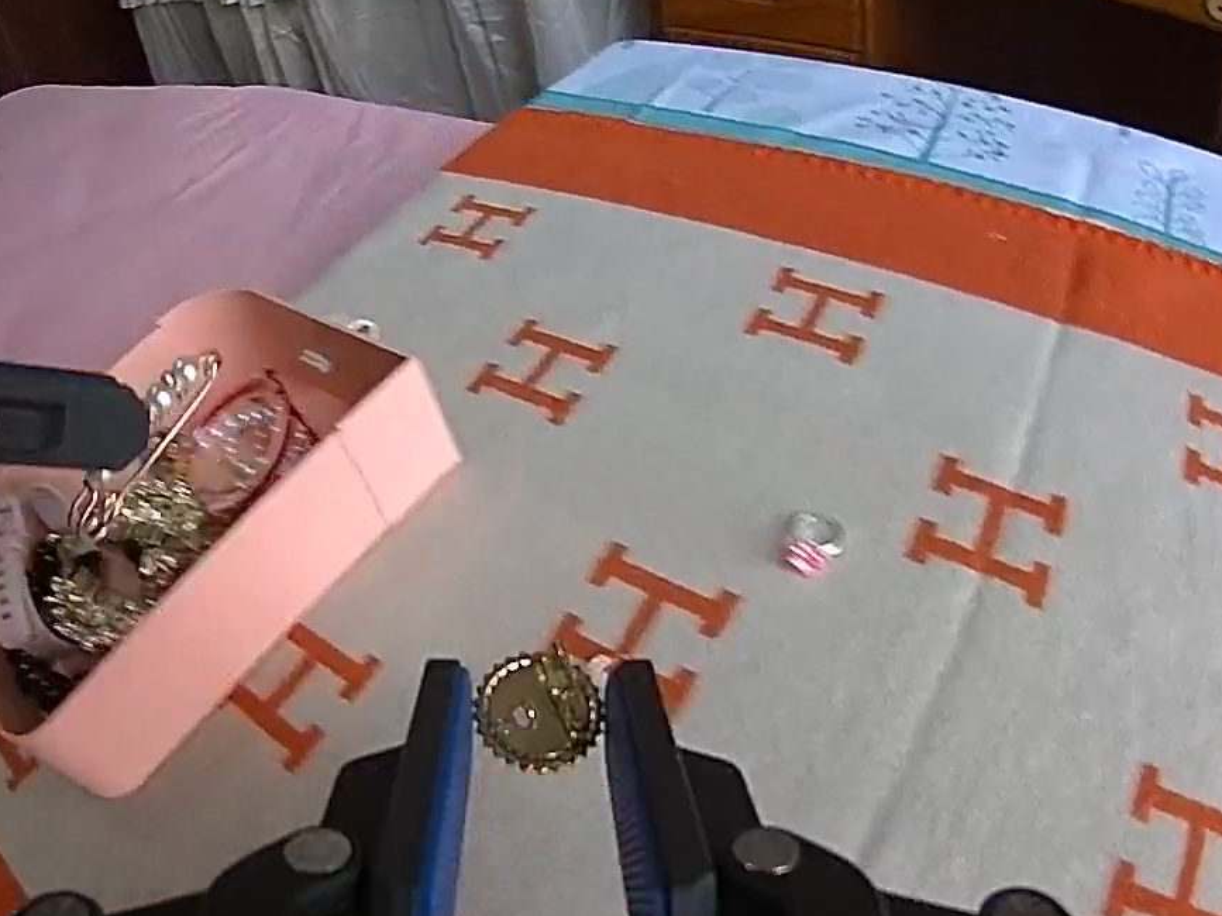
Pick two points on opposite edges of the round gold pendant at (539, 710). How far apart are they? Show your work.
Actual size ≈ 1.8 cm
Opposite edges: (539, 653), (539, 771)
Apparent size = 771 − 653 = 118 px
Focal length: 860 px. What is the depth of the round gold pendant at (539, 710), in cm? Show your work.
Distance from the camera = focal length × actual size ÷ apparent size = 860 × 1.8 ÷ 118 = 13.1 cm
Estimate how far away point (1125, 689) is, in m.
0.19
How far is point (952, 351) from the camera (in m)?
0.29
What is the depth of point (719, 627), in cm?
24.0
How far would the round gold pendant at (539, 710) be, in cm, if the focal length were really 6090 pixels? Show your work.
Distance from the camera = focal length × actual size ÷ apparent size = 6090 × 1.8 ÷ 118 = 92.9 cm
